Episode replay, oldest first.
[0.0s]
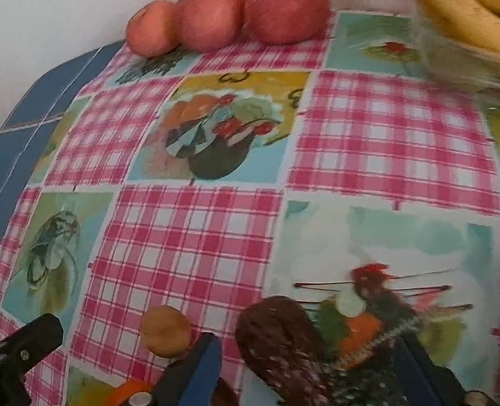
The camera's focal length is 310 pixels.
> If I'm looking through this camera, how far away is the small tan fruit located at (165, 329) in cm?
13.5cm
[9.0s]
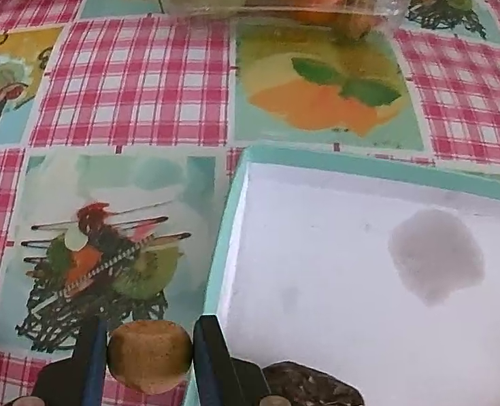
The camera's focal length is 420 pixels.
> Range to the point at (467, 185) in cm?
20.0cm
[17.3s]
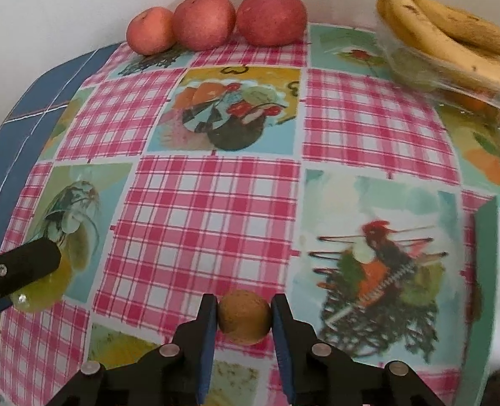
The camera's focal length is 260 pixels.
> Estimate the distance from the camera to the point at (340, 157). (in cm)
16.7cm
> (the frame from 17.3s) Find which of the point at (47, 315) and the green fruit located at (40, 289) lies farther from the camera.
The point at (47, 315)
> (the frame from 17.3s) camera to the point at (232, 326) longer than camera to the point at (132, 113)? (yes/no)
No
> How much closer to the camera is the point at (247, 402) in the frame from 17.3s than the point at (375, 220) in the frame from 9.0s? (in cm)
10.5cm
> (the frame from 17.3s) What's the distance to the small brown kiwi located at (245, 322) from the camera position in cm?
10.2cm
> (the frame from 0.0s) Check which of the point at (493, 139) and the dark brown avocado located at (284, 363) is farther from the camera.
The point at (493, 139)
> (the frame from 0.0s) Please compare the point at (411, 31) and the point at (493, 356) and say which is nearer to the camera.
The point at (493, 356)
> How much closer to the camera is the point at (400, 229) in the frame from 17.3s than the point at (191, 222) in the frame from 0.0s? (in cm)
4.1cm
